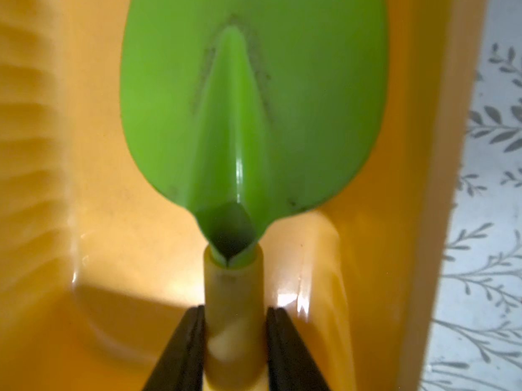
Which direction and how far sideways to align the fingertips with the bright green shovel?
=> 0.3 centimeters to the right
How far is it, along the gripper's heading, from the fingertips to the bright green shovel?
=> 1.0 centimeters
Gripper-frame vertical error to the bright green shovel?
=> 7.0 centimeters up
